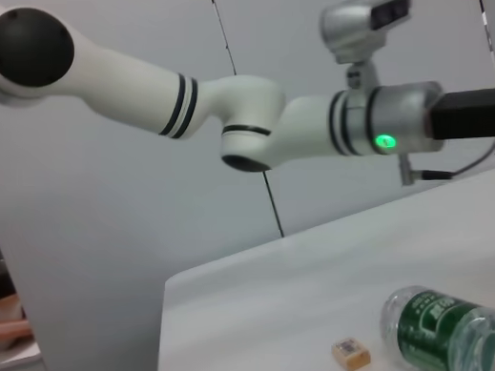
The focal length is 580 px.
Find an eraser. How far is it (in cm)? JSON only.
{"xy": [352, 355], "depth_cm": 48.2}
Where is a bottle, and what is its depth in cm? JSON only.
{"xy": [471, 340], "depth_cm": 38.4}
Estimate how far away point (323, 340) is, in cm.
54.7
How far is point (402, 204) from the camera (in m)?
0.89
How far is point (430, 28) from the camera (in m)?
0.90
